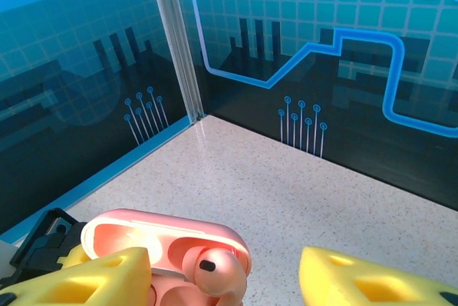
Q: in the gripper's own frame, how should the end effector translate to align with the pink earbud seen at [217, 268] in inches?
left by 0.1, down by 0.3
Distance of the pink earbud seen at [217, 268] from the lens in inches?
4.0
